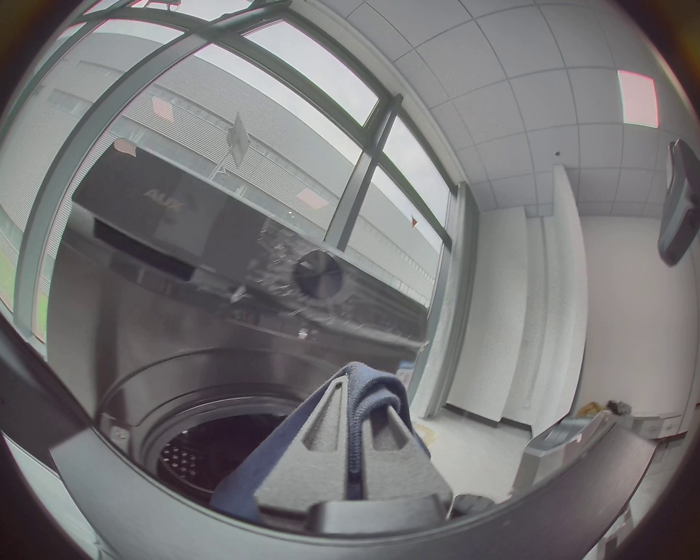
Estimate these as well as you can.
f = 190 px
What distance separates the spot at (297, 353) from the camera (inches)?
8.9 in

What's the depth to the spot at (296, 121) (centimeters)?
95.0 cm

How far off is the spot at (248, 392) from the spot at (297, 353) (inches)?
3.1 in

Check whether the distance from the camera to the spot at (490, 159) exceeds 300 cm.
no

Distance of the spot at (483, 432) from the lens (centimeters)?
135.3 cm

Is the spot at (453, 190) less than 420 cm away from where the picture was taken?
yes

